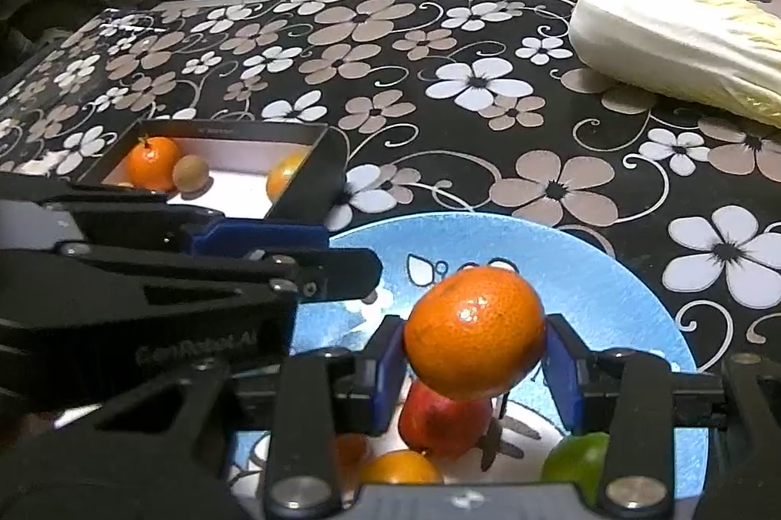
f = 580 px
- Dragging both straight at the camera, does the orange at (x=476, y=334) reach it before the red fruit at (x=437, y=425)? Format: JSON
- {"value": "yes"}
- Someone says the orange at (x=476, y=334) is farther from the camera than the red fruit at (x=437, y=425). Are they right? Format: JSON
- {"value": "no"}
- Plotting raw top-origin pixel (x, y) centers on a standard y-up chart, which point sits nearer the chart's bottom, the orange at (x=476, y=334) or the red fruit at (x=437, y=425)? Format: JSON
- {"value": "the orange"}
